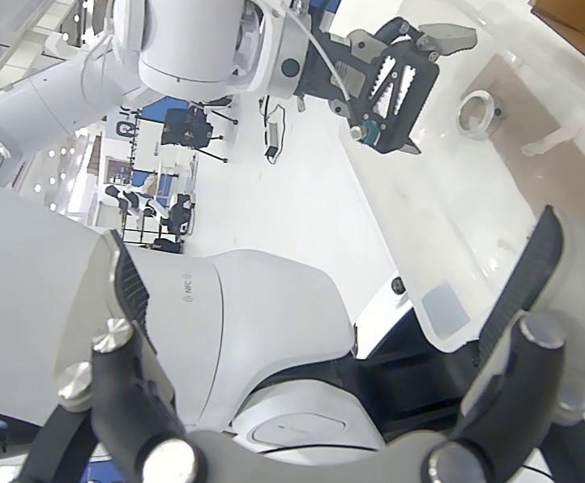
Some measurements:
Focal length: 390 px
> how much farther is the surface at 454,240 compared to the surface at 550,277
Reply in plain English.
It's 0.326 meters deeper.
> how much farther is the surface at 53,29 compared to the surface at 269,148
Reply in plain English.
It's 2.262 meters deeper.
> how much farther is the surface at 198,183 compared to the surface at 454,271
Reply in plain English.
It's 4.031 meters deeper.
